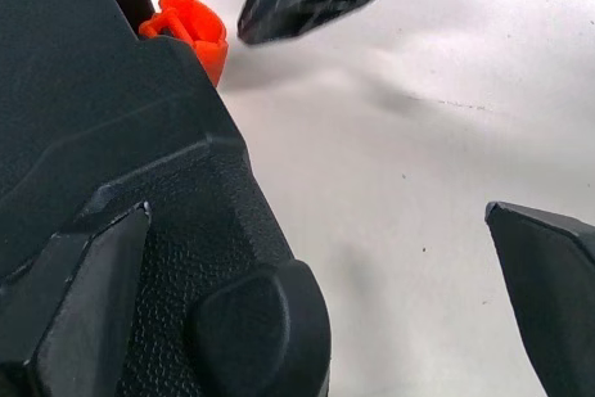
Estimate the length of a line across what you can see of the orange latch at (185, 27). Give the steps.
Real span ≈ 2.4 cm
Opposite edges: (161, 11), (225, 55)
Span in the image = √((225 - 161)² + (55 - 11)²) = 78 px
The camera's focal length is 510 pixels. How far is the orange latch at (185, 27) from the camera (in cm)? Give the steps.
Depth = focal length · real span / span in the image = 510 · 2.4 / 78 = 15.7 cm
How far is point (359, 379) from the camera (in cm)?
14.0
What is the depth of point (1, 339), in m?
0.061
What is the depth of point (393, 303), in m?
0.152
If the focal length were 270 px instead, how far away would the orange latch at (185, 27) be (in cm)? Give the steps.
Depth = focal length · real span / span in the image = 270 · 2.4 / 78 = 8.3 cm
